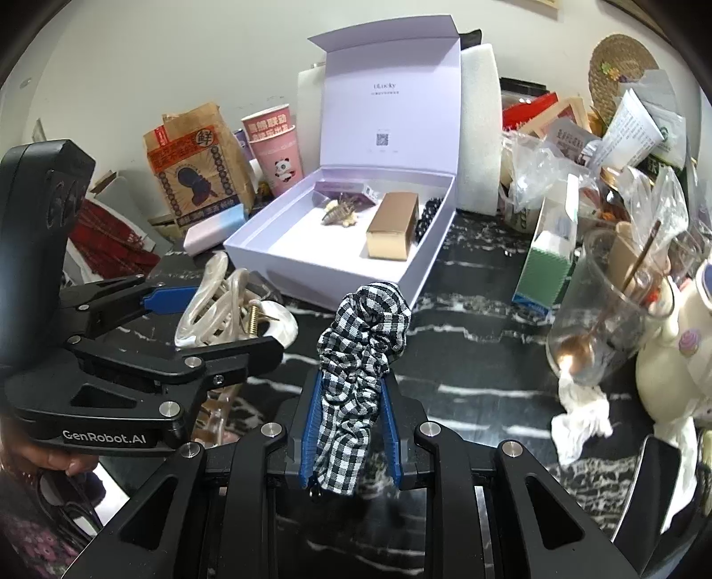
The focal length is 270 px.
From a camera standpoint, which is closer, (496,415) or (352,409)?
(352,409)

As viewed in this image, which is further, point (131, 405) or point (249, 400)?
point (249, 400)

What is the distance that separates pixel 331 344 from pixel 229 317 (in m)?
0.058

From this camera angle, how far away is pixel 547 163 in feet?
0.688

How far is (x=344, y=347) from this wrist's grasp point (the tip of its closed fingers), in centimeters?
2.5

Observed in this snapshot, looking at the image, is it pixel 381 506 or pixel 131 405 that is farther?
pixel 381 506

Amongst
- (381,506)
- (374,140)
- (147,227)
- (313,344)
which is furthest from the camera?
(147,227)

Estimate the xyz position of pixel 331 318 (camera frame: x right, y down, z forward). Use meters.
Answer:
(-0.019, 0.014, 0.271)

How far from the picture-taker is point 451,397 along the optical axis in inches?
7.65

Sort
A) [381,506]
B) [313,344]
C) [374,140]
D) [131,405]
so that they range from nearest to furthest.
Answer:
1. [131,405]
2. [381,506]
3. [313,344]
4. [374,140]

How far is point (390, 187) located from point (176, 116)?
1.255 ft

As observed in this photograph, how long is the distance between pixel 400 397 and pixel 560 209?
26.9 centimetres

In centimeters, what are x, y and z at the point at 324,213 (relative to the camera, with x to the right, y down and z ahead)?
(-4.1, -14.0, 40.9)

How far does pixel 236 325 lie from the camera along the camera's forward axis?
13.1cm

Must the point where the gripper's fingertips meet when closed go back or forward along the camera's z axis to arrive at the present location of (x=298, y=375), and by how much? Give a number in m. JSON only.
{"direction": "forward", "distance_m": 0.104}

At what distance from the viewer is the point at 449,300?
259 millimetres

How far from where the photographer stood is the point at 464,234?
12.84 inches

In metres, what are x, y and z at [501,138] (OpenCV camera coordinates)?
(0.189, -0.207, 0.260)

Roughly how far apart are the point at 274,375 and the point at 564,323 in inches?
9.89

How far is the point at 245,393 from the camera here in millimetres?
228

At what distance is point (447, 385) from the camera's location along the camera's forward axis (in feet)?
0.665

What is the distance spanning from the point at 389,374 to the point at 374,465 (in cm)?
10.4

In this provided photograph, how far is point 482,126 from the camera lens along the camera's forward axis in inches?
10.55

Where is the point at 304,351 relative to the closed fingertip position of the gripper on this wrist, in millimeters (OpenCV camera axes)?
(-44, 7, 120)

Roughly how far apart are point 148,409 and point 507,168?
403 mm

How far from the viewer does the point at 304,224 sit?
1.306 feet

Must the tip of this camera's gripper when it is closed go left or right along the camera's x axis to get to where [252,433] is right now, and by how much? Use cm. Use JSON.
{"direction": "left", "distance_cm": 3.1}
